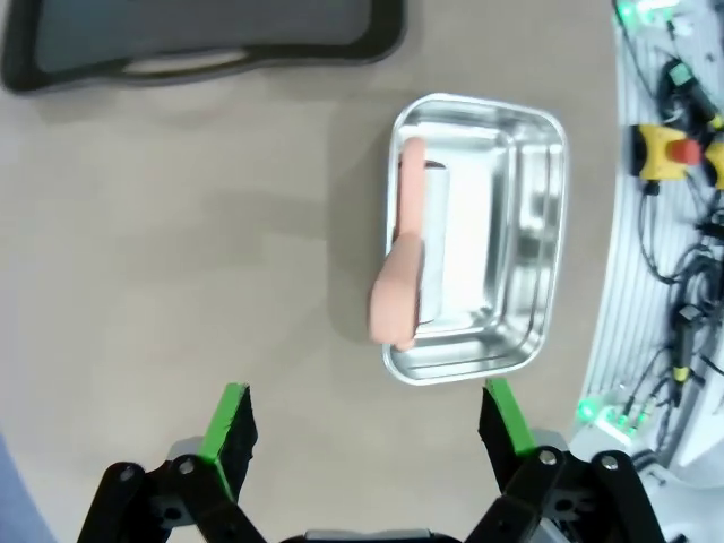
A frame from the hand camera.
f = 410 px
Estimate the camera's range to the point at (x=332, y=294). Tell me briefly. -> From the viewpoint of this photo, the point at (x=332, y=294) is 301 mm away.
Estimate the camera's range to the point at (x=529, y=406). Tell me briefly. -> From the viewpoint of this photo, the point at (x=529, y=406) is 377 mm away.
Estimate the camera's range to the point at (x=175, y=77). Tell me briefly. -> From the viewpoint of this photo, the point at (x=175, y=77) is 201 mm away.
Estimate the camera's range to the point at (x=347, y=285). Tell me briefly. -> From the viewpoint of this photo, the point at (x=347, y=285) is 302 mm away.
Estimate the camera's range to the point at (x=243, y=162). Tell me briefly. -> From the viewpoint of this photo, the point at (x=243, y=162) is 263 mm away.
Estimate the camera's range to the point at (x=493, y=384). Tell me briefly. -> From the viewpoint of this photo, the point at (x=493, y=384) is 129 mm away.
